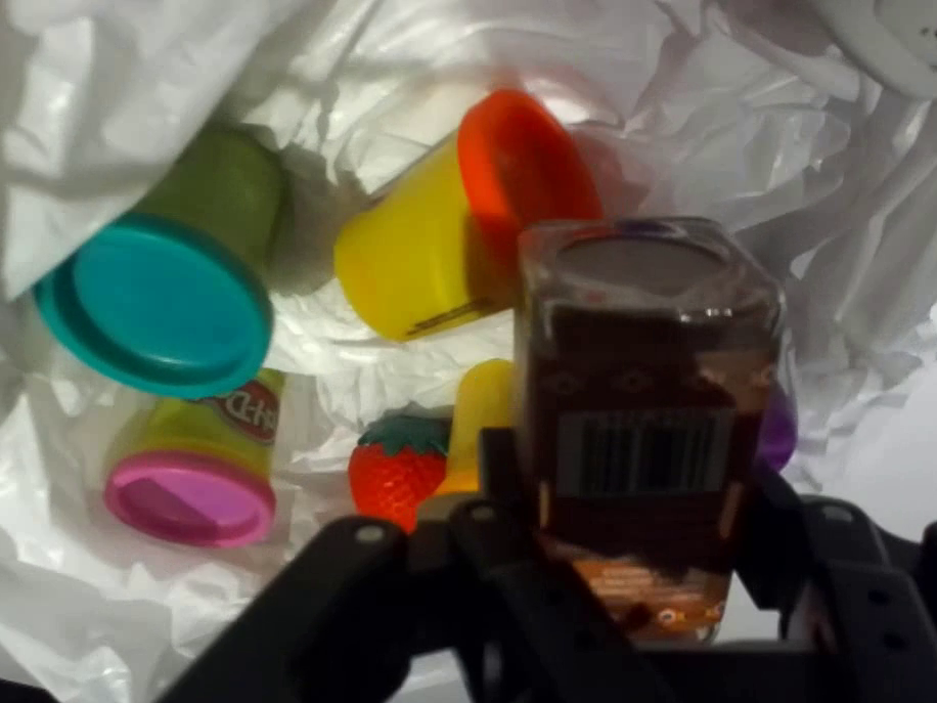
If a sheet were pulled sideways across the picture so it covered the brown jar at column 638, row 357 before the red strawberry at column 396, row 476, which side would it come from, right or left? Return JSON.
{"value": "right"}
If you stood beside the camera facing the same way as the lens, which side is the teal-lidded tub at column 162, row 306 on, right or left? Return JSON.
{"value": "left"}
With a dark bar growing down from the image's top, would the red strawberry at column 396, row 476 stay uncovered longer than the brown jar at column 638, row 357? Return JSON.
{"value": "yes"}
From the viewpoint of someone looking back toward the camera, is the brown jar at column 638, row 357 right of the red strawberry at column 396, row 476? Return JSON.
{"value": "no"}
